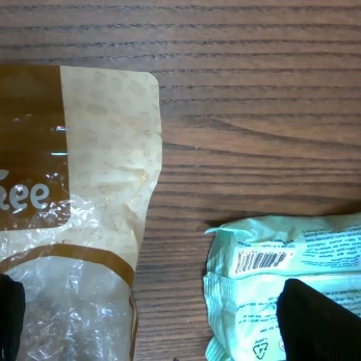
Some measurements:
Q1. side-to-side offset of the packet @ (333,267) from fingertips
A1. right: 9.4 centimeters

Q2. Question for the scene: gripper goes 13 centimeters ahead in its facing direction — is the packet @ (333,267) still beyond it? Answer yes or no.
A2. no

